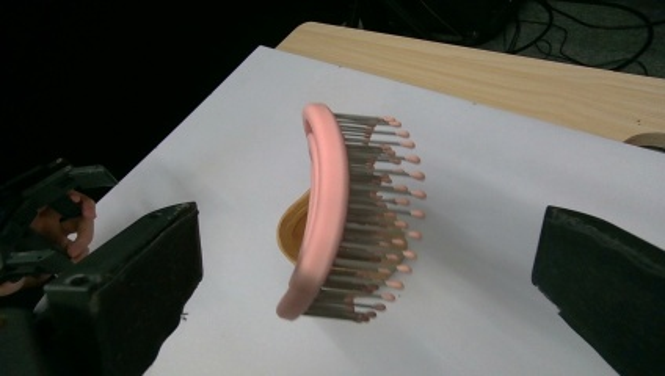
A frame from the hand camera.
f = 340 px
Please tell me the depth of the surface at [46, 206] as seen from the camera. In millimeters, please. A rough figure will do.
about 365 mm
I need to know if the surface at [140, 195] is closer than 400 mm to the camera.
nope
Who is nearer to the camera, the surface at [521, 24] or the surface at [287, 155]?
the surface at [287, 155]
Could you work out the distance between the surface at [287, 155] and the surface at [449, 345], in millimeters? A rough figure will do.
about 266 mm
From where the camera sits, does the surface at [457, 113] lie nearer than the surface at [571, 33]?
yep
Depth reading at the surface at [449, 345], in millimeters? A rough figure will do.
about 240 mm
Straight-line distance, the surface at [140, 195] to the surface at [46, 206], in millimeters? A rough figure will do.
about 130 mm
In the actual world, the surface at [571, 33] is how far from the surface at [457, 113], in millimeters? A rough figure will do.
about 1276 mm
